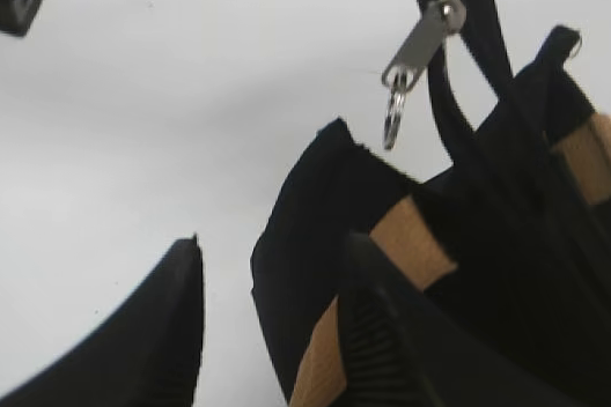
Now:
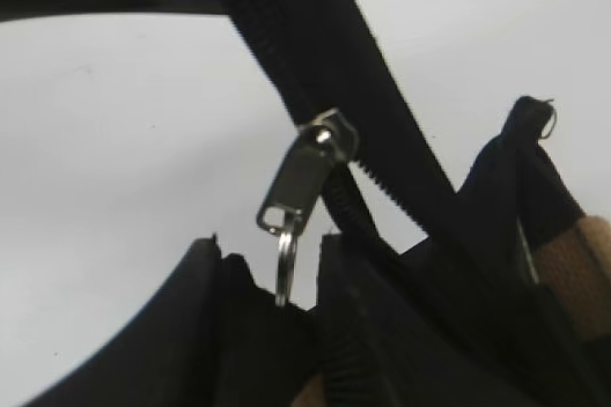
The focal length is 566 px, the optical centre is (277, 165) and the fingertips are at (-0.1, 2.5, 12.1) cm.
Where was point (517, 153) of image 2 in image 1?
[550, 65]
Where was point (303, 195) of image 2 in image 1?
[422, 57]
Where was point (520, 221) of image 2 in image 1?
[544, 129]
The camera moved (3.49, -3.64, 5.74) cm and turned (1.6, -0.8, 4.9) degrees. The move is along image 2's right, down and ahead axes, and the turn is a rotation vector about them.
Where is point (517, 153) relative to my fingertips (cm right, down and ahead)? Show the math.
Match in image 1: (550, 65)
Lens distortion: small
Without the rotation = (550, 65) rotated by (-1.6, 0.8, -4.9) degrees = (549, 57)
Parallax in y = 57 - 153 = -96 px
Pixels from centre = 57 - 165 = -108 px
Depth = (focal length * move down - pixels from centre * move ahead) / parallax = (566 * (-3.64) - (-108) * 5.74) / (-96) = (-2060.24 - (-619.92)) / (-96) = -1440.32 / (-96) = 15.0 cm
Right of the camera = (x - centre x) * depth / focal length = (517 - 277) * 15.0 / 566 = 6.4 cm
Down from the camera = (y - centre y) * depth / focal length = (153 - 165) * 15.0 / 566 = -0.3 cm
Offset = (right, down, depth) - fingertips = (6.4, -0.3, 15.0) - (-0.1, 2.5, 12.1) = (6.5, -2.8, 2.9) cm
Is that point where the fingertips would close? no
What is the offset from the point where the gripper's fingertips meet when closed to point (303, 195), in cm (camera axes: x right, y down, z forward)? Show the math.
Match in image 1: (422, 57)
Lens distortion: small
Without the rotation = (422, 57) rotated by (-1.6, 0.8, -4.9) degrees = (421, 61)
Parallax in y = 61 - 195 = -134 px
Pixels from centre = 61 - 165 = -104 px
Depth = (focal length * move down - pixels from centre * move ahead) / parallax = (566 * (-3.64) - (-104) * 5.74) / (-134) = (-2060.24 - (-596.96)) / (-134) = -1463.28 / (-134) = 10.9 cm
Right of the camera = (x - centre x) * depth / focal length = (303 - 277) * 10.9 / 566 = 0.5 cm
Down from the camera = (y - centre y) * depth / focal length = (195 - 165) * 10.9 / 566 = 0.6 cm
Offset = (right, down, depth) - fingertips = (0.5, 0.6, 10.9) - (-0.1, 2.5, 12.1) = (0.6, -1.9, -1.2) cm
Is that point where the fingertips would close? no
